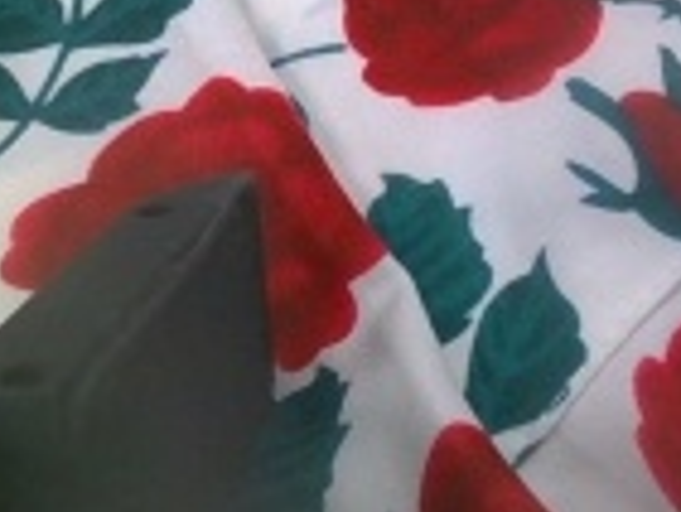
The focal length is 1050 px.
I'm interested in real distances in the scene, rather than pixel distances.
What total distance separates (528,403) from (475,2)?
0.049m

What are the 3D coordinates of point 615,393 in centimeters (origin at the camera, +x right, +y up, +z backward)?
(2.6, -1.3, -9.6)

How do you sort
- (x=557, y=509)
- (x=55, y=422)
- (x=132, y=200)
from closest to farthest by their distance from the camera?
(x=55, y=422), (x=557, y=509), (x=132, y=200)

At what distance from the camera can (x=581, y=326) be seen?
100 millimetres

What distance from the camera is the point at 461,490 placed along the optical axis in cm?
7.8

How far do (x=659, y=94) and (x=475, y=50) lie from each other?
0.021 meters

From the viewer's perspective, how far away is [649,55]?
0.368 ft

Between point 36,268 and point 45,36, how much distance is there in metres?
0.030

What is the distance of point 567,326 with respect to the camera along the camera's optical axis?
10.1cm

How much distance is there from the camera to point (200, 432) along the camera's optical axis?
7.9 cm

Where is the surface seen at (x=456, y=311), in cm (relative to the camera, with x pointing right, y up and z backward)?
(1.2, -0.5, -10.4)

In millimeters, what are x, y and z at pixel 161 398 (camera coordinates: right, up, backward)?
(-11, -9, -74)

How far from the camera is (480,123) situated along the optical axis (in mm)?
113

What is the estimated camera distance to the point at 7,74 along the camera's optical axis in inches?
4.92

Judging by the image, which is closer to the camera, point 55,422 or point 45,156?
point 55,422

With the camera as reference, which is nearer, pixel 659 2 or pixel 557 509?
pixel 557 509

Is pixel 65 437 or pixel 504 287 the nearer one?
pixel 65 437

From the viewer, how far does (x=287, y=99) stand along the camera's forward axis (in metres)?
0.115

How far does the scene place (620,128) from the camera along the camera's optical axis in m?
0.109

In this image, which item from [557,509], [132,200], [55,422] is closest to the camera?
[55,422]

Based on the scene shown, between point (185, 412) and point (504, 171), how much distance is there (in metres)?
0.047

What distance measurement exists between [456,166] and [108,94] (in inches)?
1.54
